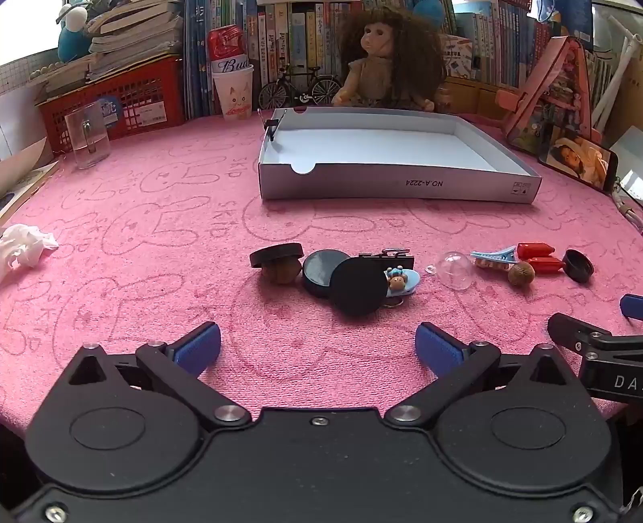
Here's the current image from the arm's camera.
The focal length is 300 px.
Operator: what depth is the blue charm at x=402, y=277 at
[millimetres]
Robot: 173 millimetres
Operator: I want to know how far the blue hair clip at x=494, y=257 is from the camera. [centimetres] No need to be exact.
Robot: 19 centimetres
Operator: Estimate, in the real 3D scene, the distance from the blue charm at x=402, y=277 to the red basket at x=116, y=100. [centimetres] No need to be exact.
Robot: 65 centimetres
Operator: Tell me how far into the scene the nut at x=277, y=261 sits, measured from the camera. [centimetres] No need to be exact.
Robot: 18 centimetres
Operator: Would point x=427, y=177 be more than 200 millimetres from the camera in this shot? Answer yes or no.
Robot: yes
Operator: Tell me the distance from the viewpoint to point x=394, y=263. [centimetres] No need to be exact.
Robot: 18 centimetres
